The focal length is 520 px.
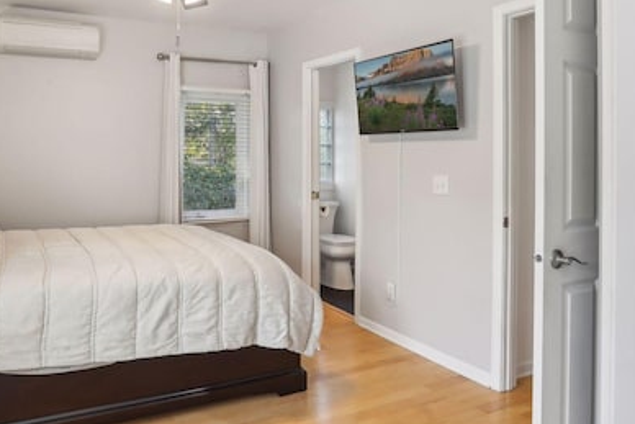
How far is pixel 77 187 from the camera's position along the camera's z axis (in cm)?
423

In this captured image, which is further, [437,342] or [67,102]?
[67,102]

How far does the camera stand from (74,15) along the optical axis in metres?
4.07

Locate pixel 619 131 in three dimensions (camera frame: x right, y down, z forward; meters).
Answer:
(0.89, -0.25, 1.66)

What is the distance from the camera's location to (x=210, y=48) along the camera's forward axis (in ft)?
15.5

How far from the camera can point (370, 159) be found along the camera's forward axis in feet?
12.7

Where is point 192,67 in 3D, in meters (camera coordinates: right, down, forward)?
(-1.17, -1.34, 4.65)

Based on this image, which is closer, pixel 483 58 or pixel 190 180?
pixel 483 58

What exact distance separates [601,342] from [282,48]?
12.5ft

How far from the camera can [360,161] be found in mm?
3941

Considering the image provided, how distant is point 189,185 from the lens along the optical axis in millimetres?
4768

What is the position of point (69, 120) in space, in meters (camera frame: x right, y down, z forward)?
(-2.10, -0.77, 4.14)

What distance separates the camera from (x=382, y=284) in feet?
12.7

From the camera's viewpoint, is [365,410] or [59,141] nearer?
[365,410]

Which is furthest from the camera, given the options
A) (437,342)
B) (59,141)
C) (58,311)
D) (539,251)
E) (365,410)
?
(59,141)

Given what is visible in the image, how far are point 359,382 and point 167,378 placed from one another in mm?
1108

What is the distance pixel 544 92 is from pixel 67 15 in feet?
12.6

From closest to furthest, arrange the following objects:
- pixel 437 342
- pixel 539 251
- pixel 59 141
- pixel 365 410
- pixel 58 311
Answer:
pixel 539 251, pixel 58 311, pixel 365 410, pixel 437 342, pixel 59 141

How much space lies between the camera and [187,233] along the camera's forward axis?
3537mm

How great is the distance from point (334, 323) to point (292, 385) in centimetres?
130

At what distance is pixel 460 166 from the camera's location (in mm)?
3210

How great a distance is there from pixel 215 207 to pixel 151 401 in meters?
2.58

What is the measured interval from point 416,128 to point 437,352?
4.60 ft
